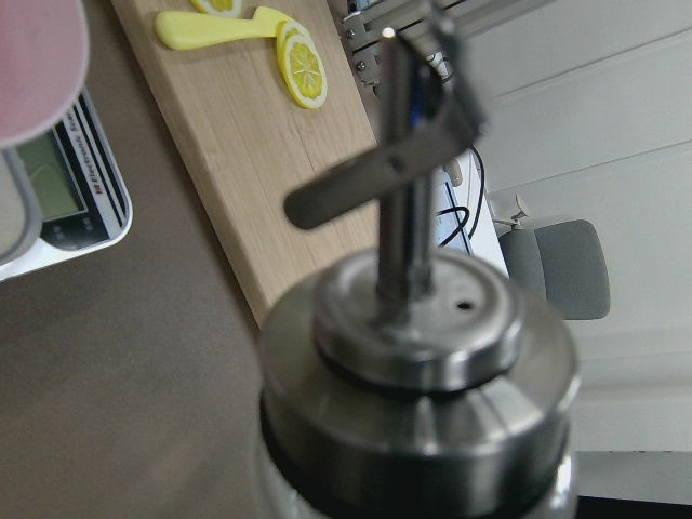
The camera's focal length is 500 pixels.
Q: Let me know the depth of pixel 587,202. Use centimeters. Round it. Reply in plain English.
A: Seen from the camera, pixel 587,202 lies at a depth of 225 centimeters.
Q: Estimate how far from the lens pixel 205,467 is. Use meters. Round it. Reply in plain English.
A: The z-distance from the camera to pixel 205,467 is 0.28 meters.
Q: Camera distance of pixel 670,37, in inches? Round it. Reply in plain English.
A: Looking through the camera, pixel 670,37 is about 75 inches away.
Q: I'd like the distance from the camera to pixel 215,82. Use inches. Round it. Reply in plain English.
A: Pixel 215,82 is at a depth of 13 inches.
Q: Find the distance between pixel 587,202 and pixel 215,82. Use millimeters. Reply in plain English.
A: The direct distance between pixel 587,202 and pixel 215,82 works out to 2264 millimeters.
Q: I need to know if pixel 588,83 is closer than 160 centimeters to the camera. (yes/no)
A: No
